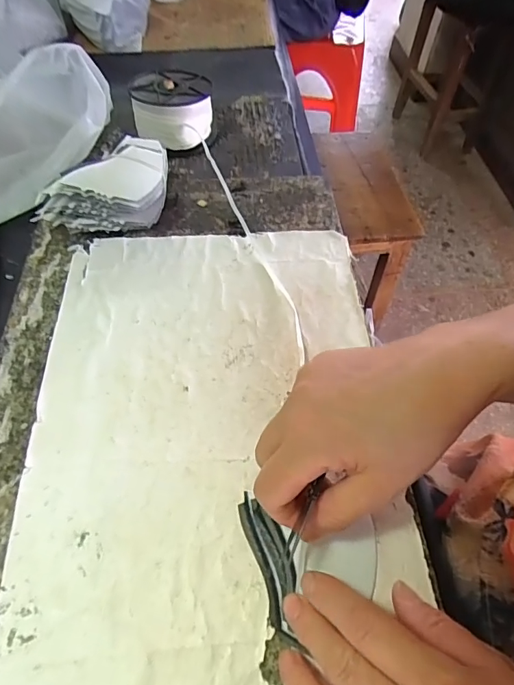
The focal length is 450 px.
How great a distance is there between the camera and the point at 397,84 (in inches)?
89.99

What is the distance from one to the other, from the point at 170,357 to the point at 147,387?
0.099ft

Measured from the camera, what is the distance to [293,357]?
14.00 inches

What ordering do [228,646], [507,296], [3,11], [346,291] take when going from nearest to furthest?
[228,646], [346,291], [3,11], [507,296]

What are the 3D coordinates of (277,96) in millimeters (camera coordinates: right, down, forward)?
(27, -329, 601)

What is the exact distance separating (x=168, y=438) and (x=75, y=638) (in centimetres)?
12.3

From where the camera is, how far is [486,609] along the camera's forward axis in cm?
32.7

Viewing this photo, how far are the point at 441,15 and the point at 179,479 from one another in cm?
206.1

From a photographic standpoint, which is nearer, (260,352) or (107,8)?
(260,352)

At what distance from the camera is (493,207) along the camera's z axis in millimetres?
1675

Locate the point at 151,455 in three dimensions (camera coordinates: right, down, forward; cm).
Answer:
(-7.2, 7.8, 30.8)

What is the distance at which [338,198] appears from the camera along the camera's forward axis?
87.0 centimetres

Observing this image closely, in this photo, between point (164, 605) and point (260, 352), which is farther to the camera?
point (260, 352)

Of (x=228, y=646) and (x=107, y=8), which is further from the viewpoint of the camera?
(x=107, y=8)

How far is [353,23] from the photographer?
4.286 ft

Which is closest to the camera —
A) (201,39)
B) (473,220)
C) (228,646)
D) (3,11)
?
(228,646)

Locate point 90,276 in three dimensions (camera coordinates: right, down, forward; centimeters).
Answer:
(-14.8, -5.9, 39.9)

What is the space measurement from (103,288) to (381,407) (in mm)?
274

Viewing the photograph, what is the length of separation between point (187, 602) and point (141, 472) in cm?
8.5

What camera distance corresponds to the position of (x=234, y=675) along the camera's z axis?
0.782ft

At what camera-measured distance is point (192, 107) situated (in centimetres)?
48.3

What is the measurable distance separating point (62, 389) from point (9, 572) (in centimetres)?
12.3

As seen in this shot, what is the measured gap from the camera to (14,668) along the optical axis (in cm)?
23.8
